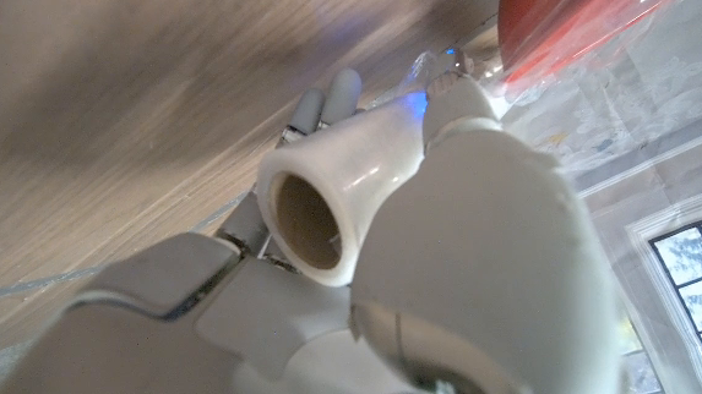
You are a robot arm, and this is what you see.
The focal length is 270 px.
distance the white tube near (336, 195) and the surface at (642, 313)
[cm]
56.9
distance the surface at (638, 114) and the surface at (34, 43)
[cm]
60.6
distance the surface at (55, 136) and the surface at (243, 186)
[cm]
15.1
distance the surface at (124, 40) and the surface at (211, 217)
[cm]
21.5
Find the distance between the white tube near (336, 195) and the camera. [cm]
7.6
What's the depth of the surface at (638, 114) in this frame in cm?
41.5
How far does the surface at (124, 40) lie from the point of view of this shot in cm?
8.2
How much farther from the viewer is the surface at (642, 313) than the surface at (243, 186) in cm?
16.4
